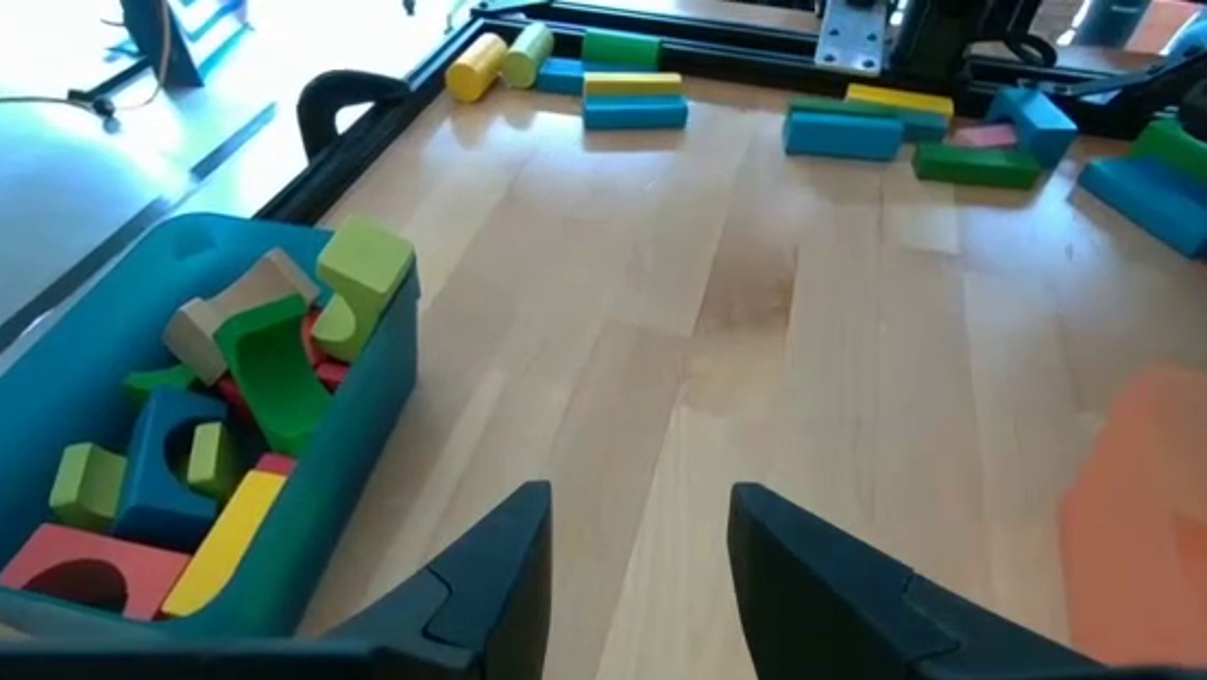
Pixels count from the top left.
Prompt: With sorted(objs, key=lambda o: o.x), would the light green block at (367, 253) appear after or before a detection at the image's centre column?
Response: before

Prompt: From the camera, which is not to the right of the other, the light green block at (367, 253) or the blue block at (822, 134)?
Response: the light green block

Prompt: For a time-of-flight sensor at the lens, would the light green block at (367, 253) or the yellow slab at (866, 94) return its echo later? Answer the light green block at (367, 253) or the yellow slab at (866, 94).
Response: the yellow slab

Prompt: Does the right side of the frame lie nearer to the blue block at (822, 134) than the left side does?
Response: yes

Prompt: Reading the image line by line, starting at the top like a page of text, which of the light green block at (367, 253) or the yellow slab at (866, 94) comes earlier?
Response: the yellow slab

Prompt: Scanning the photo from top to bottom, do you reach the blue block at (822, 134) after the light green block at (367, 253)?
Response: no

